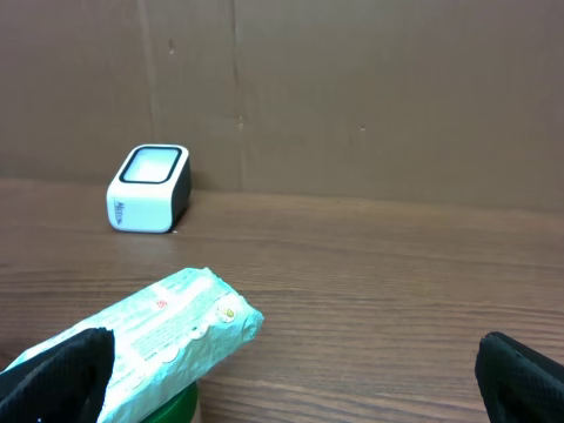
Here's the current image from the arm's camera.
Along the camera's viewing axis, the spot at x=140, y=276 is 43.2 centimeters out.
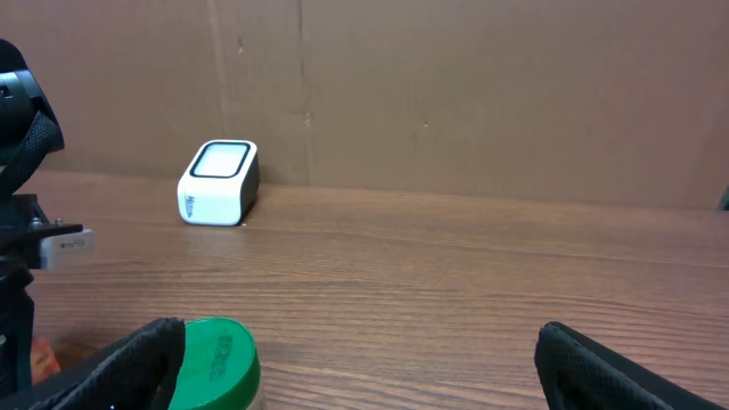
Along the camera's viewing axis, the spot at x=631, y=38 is 49.0 centimeters out.
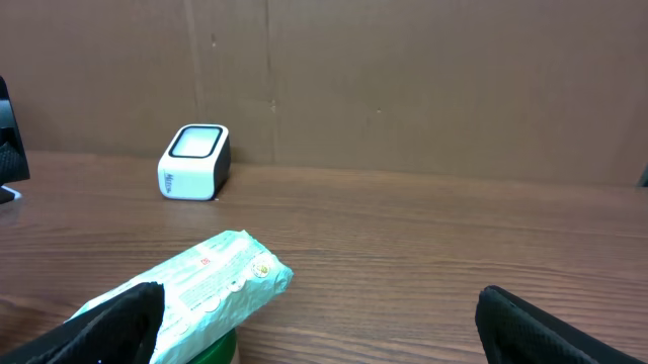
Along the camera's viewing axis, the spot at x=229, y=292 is 19.6 centimeters out.
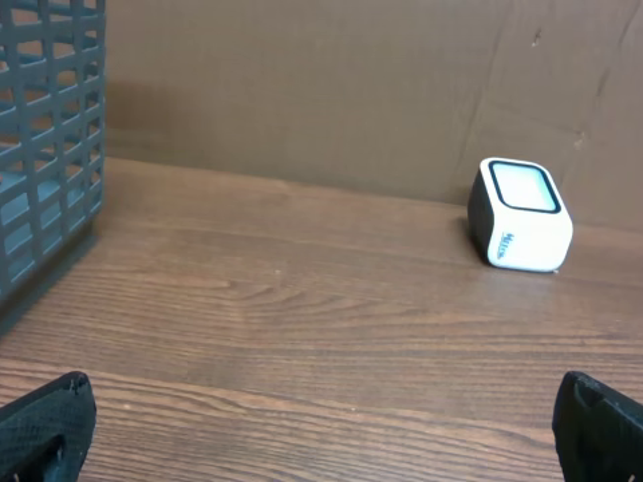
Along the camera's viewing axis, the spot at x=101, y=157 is 38.7 centimeters out.
